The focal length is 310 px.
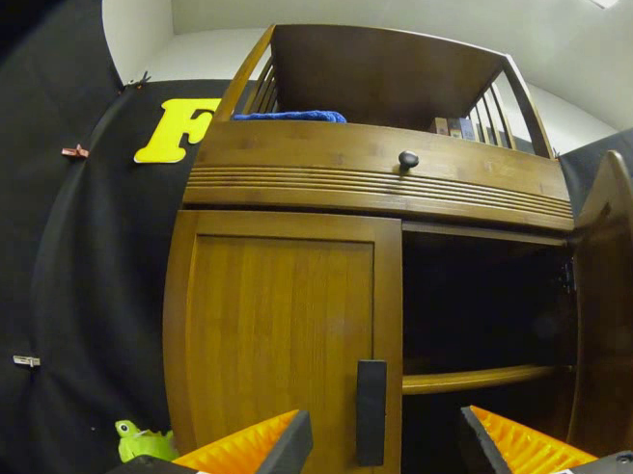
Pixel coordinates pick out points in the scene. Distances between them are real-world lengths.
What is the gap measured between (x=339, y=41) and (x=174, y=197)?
64.0cm

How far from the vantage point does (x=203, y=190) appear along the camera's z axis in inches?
14.91

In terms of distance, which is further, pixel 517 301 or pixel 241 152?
pixel 517 301

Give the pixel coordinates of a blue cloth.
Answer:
(292, 116)

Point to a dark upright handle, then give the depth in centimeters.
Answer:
[371, 412], 26.7 centimeters

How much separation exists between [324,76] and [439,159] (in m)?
0.53

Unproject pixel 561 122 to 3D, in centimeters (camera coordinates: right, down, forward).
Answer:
(177.3, -108.5, 166.5)

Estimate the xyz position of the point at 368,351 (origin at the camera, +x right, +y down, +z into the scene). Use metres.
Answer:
(0.053, 0.142, 0.312)

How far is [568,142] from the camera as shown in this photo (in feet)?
5.24

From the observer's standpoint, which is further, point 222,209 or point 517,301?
point 517,301

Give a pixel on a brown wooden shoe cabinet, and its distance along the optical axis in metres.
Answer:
[385, 176], 0.386 metres

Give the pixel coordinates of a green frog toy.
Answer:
(142, 442)

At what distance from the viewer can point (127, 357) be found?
0.69 m

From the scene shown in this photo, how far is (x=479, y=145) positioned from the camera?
0.41m

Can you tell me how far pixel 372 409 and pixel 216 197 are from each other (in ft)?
1.09

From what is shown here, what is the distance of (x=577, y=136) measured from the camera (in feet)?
5.34

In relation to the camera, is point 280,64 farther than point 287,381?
Yes

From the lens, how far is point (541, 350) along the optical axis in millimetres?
384

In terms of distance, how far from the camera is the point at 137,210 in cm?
81.1

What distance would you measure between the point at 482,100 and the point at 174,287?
89.7 cm

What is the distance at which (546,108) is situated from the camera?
171.2 centimetres
